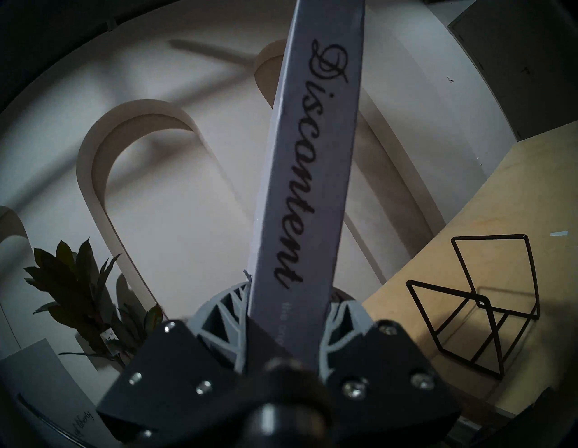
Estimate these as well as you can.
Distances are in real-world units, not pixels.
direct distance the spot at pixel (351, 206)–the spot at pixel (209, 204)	1.0 metres.
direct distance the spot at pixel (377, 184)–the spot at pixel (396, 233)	0.4 metres.
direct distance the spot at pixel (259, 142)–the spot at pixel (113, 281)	1.2 metres.
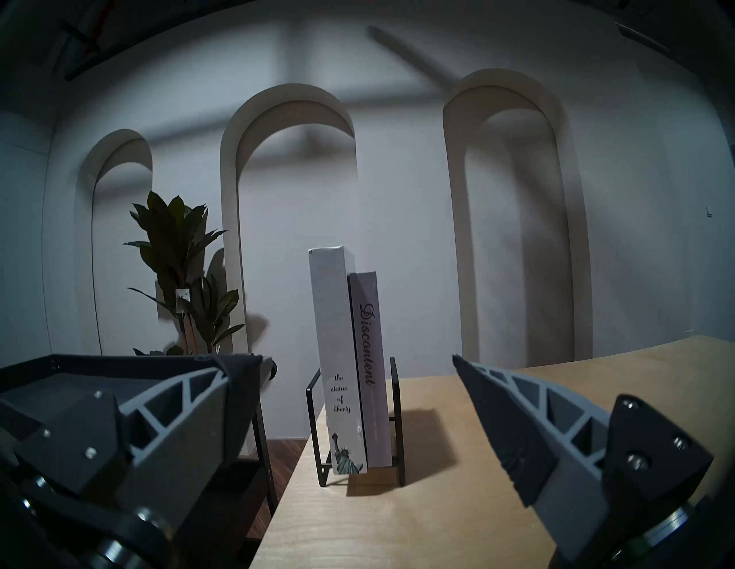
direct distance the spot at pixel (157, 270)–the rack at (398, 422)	1.5 metres.
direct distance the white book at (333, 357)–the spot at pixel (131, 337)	2.2 metres.
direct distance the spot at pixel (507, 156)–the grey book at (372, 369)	1.8 metres.
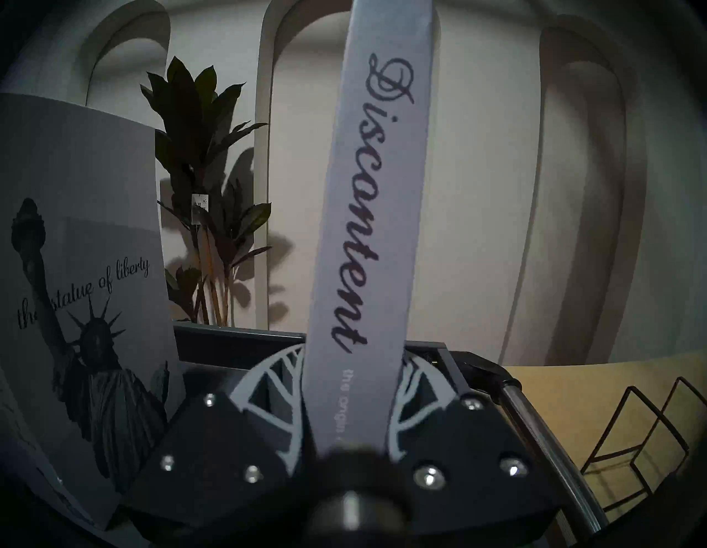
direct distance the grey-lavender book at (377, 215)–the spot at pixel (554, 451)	0.2 metres.
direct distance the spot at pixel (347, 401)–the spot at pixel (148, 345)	0.2 metres.
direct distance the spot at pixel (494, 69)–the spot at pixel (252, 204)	1.3 metres.
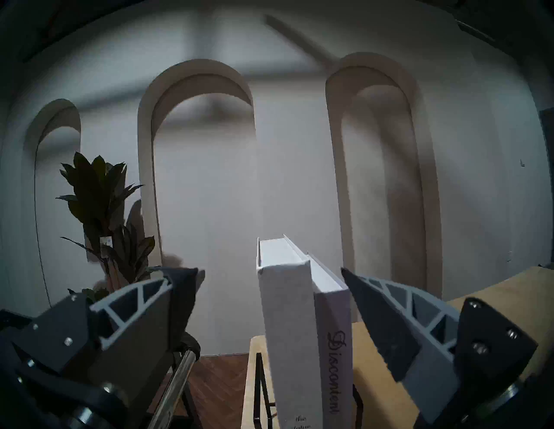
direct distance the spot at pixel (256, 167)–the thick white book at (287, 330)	1.4 metres.
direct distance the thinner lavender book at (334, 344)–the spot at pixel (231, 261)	1.4 metres.
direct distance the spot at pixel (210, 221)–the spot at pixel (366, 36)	1.8 metres.
